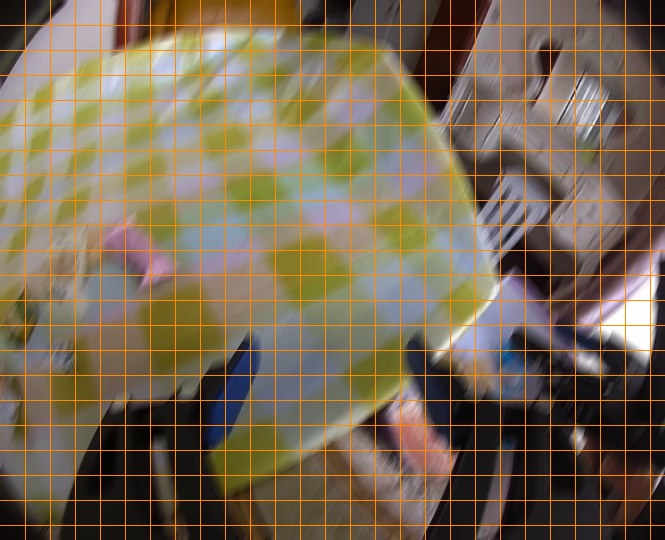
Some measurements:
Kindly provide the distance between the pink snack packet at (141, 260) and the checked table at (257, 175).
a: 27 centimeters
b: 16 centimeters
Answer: b
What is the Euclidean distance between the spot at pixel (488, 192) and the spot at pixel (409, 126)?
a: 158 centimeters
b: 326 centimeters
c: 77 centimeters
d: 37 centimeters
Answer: a
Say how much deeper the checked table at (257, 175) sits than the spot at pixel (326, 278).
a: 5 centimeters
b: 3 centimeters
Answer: a
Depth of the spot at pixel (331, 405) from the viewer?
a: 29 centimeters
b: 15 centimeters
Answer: b
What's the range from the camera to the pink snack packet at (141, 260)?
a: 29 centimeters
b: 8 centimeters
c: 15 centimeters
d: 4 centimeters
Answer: c
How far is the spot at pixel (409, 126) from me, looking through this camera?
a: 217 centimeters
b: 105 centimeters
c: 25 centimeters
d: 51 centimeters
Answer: c
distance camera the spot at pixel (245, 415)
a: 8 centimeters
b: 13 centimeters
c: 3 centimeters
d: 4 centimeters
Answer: b
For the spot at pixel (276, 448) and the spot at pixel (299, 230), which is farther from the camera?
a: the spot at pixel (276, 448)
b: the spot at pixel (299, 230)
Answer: b
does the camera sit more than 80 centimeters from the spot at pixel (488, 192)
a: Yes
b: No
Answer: a
